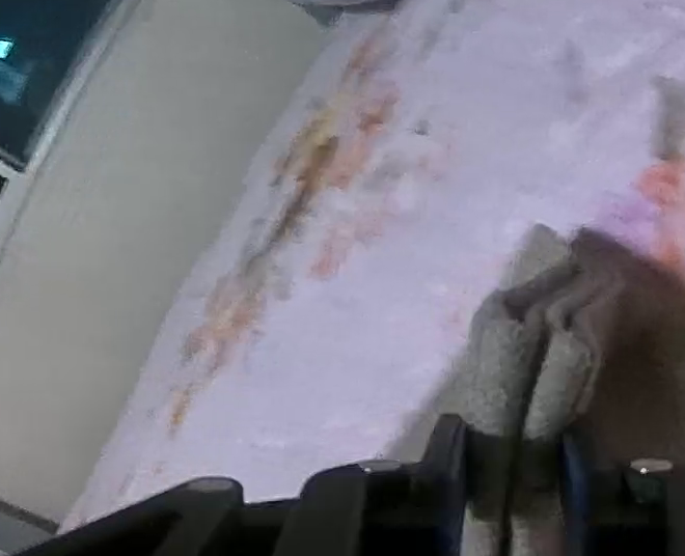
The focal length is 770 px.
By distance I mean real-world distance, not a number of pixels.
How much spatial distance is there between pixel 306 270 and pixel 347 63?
1.532 feet

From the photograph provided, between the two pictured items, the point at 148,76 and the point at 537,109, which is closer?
the point at 537,109

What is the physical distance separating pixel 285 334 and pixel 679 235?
372 millimetres

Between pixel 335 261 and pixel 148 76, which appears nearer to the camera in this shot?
pixel 335 261

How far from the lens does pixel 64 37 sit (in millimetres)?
1786

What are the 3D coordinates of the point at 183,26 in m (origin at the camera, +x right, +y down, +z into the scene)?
(-0.401, -0.590, 1.774)

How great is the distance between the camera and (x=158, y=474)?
74.8 cm

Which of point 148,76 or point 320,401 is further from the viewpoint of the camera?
point 148,76

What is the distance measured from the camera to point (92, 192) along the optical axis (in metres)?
1.832

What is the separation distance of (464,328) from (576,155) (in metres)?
0.082

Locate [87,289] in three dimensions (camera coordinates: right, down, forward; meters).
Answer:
(-0.643, 0.032, 1.874)

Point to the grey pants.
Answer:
(538, 334)

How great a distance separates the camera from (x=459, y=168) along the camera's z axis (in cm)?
41.0

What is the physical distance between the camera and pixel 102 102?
179.4 cm

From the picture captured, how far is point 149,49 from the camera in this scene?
1.779m

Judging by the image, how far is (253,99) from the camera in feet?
5.990

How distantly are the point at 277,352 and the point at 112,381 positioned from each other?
1499 mm

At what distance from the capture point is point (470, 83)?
46.5 centimetres
